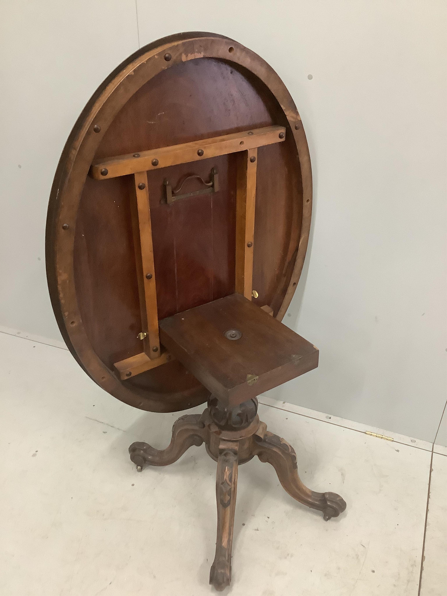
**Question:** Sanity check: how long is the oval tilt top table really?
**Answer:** 152 cm

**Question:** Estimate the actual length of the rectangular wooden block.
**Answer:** 44 cm

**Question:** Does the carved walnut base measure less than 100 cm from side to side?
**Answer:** Yes

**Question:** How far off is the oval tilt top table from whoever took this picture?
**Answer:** 228 cm

